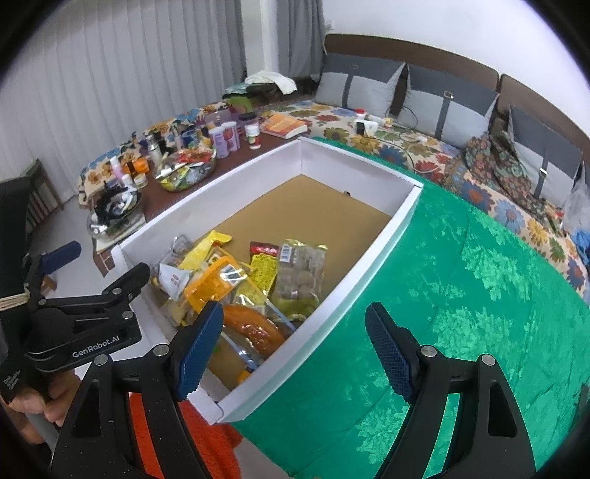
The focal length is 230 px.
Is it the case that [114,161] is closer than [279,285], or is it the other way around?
[279,285]

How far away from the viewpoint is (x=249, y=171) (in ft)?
1.448

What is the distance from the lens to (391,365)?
8.0cm

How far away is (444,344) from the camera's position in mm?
267

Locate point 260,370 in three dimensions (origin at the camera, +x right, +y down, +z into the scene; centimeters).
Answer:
(-2.9, 11.4, 18.1)

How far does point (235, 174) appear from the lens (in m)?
0.418

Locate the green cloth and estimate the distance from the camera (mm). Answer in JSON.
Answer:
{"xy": [461, 295], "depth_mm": 320}

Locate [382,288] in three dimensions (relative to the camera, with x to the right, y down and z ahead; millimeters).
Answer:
(148, 74, 346)

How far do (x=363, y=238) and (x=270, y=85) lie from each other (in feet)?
4.490

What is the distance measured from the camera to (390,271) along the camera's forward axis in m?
0.366

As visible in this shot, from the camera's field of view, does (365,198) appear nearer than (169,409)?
No

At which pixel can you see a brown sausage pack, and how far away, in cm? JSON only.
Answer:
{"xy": [254, 328], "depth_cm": 28.2}

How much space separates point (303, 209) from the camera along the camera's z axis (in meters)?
0.473

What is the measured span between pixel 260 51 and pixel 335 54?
57.3cm

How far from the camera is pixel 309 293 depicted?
11.39 inches

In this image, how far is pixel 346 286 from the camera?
24.0 cm

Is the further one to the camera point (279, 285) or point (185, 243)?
point (185, 243)

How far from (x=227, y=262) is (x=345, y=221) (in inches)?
9.66

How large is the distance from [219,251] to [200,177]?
45.0 cm
